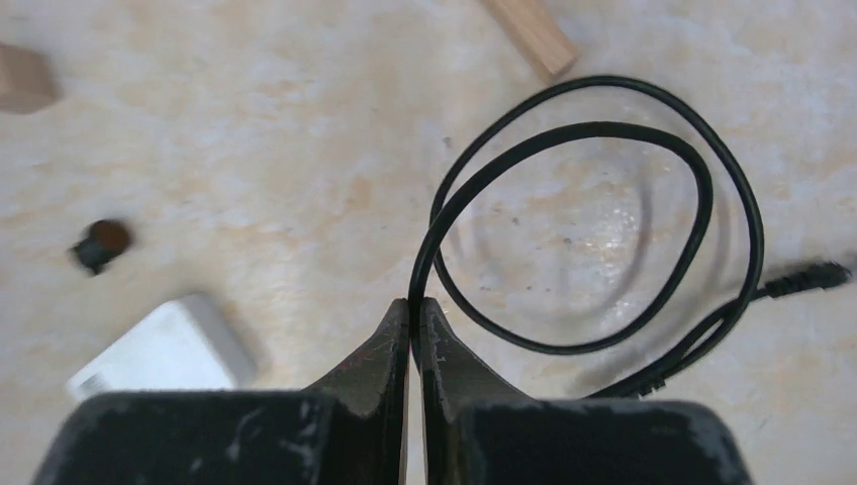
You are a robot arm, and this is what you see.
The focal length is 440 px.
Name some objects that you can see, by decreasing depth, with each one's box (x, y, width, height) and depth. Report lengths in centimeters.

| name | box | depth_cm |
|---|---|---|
| small black cylindrical part | [72, 219, 59, 57] | 26.2 |
| white plastic box | [67, 294, 190, 107] | 25.4 |
| wooden block | [483, 0, 95, 84] | 20.3 |

